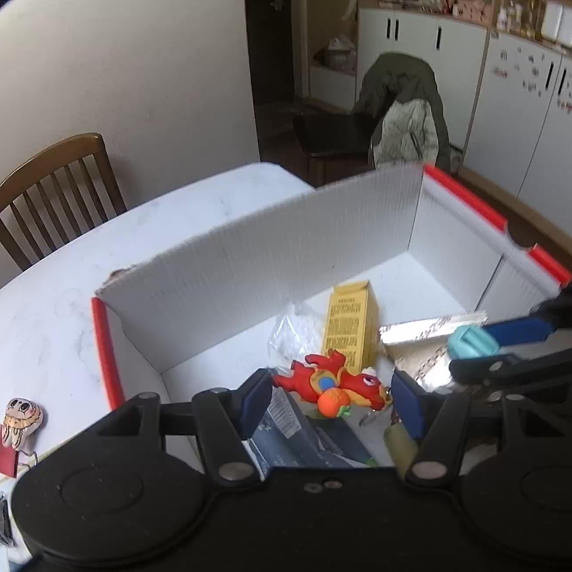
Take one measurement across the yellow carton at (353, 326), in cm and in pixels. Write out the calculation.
Real span ≈ 4.3 cm
Edges: (324, 326), (378, 326)
Span in pixels = 378 - 324 = 54 px
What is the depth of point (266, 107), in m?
2.512
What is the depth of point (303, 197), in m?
0.222
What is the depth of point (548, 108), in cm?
112.6
